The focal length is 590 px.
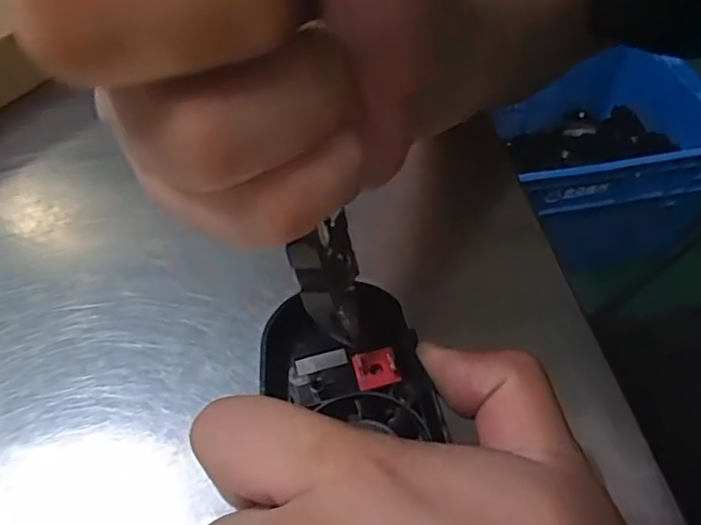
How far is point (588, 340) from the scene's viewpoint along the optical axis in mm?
250

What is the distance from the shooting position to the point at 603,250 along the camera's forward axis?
1175 mm

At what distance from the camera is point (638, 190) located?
107.2 centimetres

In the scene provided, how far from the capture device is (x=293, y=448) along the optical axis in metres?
0.137

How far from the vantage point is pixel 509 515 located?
0.377ft

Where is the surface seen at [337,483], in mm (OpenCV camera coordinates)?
(-3, 46, 122)

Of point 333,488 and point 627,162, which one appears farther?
point 627,162

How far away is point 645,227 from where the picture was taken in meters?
1.152

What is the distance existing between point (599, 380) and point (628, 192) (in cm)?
93.9

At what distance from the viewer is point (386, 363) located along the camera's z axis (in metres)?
0.178

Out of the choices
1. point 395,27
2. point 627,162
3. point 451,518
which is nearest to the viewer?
point 451,518

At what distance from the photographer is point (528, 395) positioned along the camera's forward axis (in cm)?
15.0

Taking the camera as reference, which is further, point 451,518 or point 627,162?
point 627,162

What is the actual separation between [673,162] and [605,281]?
26.2 centimetres

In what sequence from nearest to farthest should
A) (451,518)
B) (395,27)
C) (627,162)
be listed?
(451,518) < (395,27) < (627,162)

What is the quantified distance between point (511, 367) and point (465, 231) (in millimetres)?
147

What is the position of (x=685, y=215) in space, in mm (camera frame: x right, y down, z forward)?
(621, -85, 1122)

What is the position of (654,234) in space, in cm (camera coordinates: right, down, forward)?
(58.0, -5.1, 114.8)

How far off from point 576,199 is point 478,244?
2.754 feet

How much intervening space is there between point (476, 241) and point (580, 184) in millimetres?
790

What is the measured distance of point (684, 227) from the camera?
1.129 m
